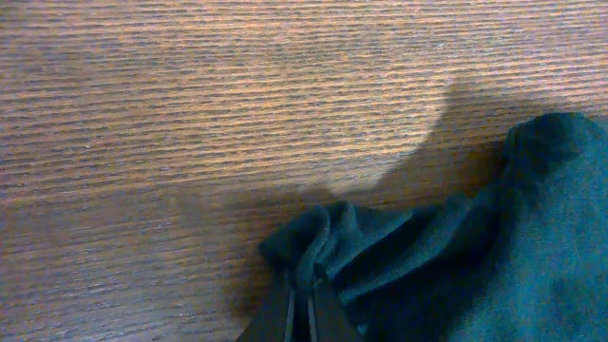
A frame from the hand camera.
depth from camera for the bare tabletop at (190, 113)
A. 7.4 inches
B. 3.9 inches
B
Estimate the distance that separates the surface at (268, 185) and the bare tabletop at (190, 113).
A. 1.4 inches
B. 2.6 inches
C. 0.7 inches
A
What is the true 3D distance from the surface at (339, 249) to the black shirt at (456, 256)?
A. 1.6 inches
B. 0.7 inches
A
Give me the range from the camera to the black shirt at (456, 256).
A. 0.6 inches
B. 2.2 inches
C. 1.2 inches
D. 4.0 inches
D
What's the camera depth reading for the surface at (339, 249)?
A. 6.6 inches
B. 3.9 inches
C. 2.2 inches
B
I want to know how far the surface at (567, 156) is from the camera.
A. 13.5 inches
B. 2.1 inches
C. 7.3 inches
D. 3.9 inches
D
